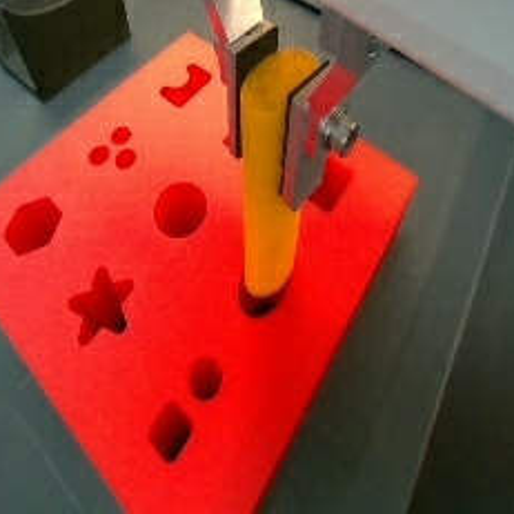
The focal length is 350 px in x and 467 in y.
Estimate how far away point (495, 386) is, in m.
0.191
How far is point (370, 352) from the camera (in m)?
0.238
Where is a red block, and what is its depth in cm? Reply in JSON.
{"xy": [130, 319], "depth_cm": 19.5}
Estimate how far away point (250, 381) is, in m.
0.180
